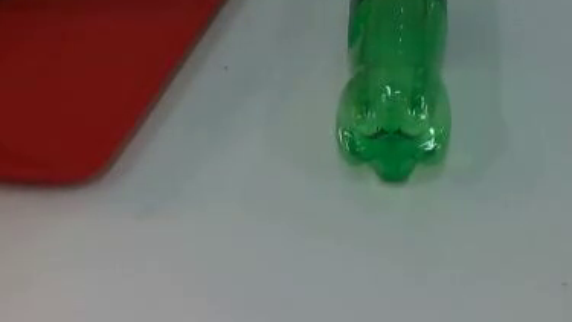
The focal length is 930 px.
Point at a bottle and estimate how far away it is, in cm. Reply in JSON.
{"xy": [392, 113], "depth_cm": 47.5}
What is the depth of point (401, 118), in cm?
47.5
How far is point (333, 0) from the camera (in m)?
0.609
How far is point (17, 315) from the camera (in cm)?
46.2
